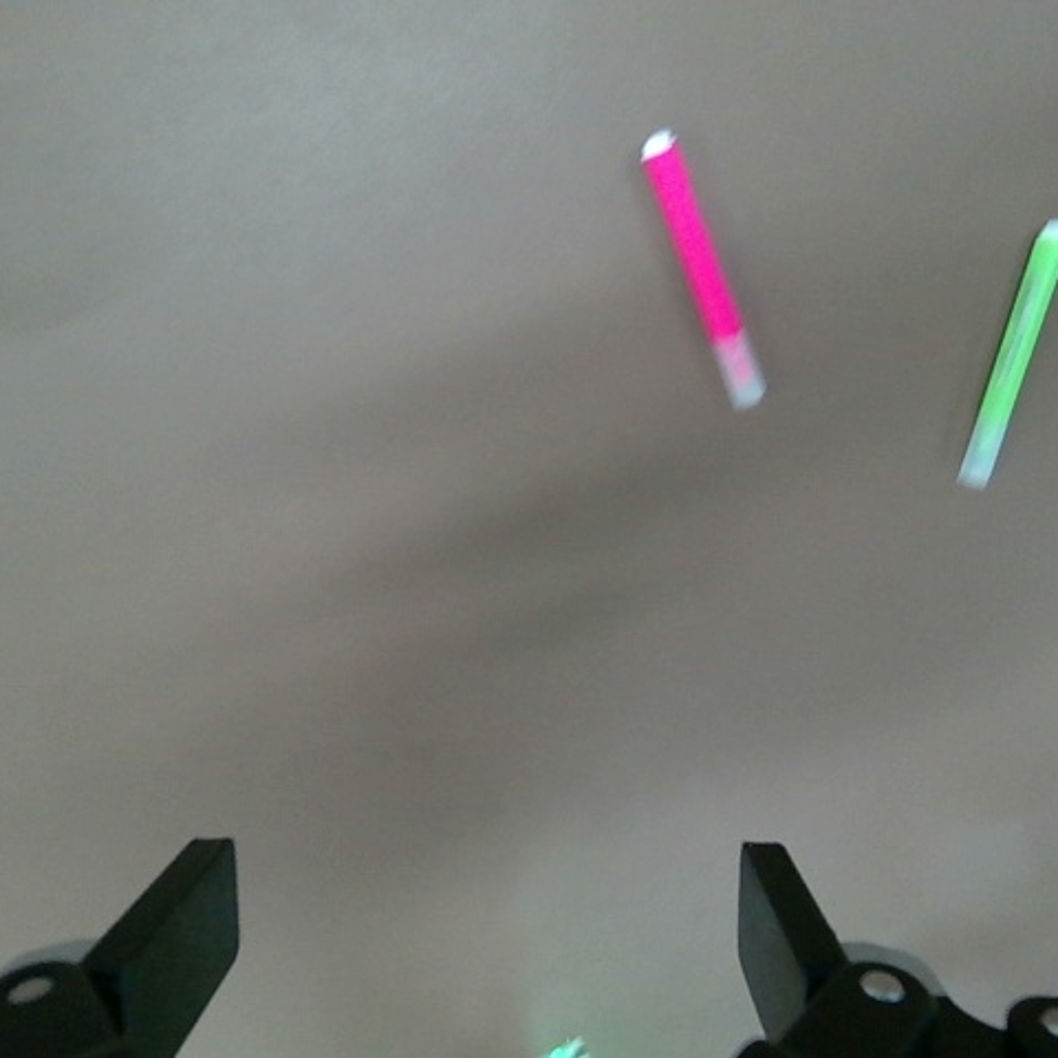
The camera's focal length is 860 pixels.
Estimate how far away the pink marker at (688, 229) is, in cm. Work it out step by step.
True size ≈ 13.5 cm
Edges: (654, 135), (751, 405)
Apparent size = sqrt((751 - 654)^2 + (405 - 135)^2) = 287 px
Depth = focal length * true size / apparent size = 860 * 13.5 / 287 = 40.5 cm
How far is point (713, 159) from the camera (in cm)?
38.9
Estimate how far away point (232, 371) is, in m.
0.399
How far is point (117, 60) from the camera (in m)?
0.349
